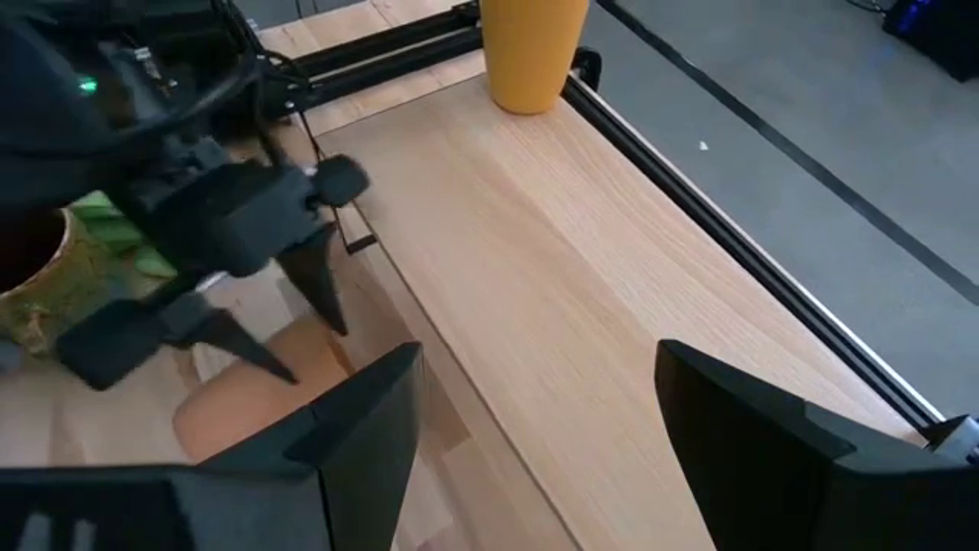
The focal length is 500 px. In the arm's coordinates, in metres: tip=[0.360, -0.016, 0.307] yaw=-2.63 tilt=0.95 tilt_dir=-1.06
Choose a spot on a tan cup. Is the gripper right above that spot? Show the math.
Tan cup: pixel (531, 28)
Where the gripper would land: (519, 504)
Error right in the image ≈ 0.010 m
Error up in the image ≈ 0.305 m
Image right, in the arm's axes = (cos(yaw), sin(yaw)) = (cos(-2.63), sin(-2.63)) = (-0.872, -0.490)
Image up, in the arm's axes = (-sin(yaw), cos(yaw)) = (0.490, -0.872)
Move = error right × image right + error up × image up = 0.010 × (-0.872, -0.490) + 0.305 × (0.490, -0.872) = (0.141, -0.271) m
New position = tip + move = (0.360, -0.016) + (0.141, -0.271) = (0.501, -0.287) m
Length of the move = √(0.141² + (-0.271)²) = 0.305 m
Lined up (within 0.02 m)? 0.305 ≥ 0.02, so no
